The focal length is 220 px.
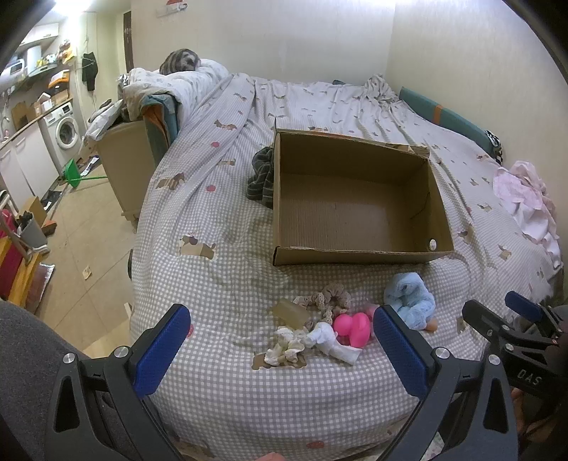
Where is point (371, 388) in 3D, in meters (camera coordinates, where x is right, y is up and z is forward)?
(0.105, -0.172, 0.197)

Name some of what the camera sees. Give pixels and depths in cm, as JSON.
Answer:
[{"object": "frilly beige scrunchie", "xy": [328, 300], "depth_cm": 28.0}, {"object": "bed", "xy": [220, 372], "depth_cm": 20.5}, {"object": "crumpled cream scrunchie", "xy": [284, 349], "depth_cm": 23.1}]

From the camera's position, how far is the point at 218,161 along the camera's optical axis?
513 millimetres

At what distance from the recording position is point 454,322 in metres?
0.256

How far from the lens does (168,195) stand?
0.423 m

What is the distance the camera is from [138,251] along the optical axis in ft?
1.242

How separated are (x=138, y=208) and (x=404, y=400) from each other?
1.135 meters

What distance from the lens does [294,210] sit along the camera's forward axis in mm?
373

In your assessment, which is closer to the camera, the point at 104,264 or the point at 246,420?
the point at 246,420

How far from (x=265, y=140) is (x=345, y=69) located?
1417mm

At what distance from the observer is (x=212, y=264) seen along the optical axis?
1.020ft

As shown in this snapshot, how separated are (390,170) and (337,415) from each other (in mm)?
411

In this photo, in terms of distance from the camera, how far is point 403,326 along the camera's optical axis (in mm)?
83

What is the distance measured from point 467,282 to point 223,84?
1.160m

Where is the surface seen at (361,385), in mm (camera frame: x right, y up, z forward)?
(91, -165, 198)

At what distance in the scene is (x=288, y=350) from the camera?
0.696 ft

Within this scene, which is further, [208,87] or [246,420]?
[208,87]

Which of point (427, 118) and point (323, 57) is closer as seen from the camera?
point (427, 118)
